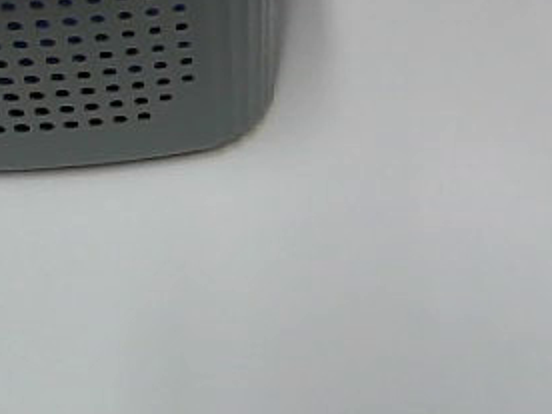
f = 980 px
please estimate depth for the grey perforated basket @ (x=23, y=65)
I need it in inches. 15.1 in.
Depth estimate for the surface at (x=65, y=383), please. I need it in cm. 39.1 cm.
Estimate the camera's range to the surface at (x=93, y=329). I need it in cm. 40.4 cm.
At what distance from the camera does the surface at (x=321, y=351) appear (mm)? 396 mm.
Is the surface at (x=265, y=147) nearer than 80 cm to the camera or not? Yes.
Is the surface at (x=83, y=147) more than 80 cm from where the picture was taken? No.
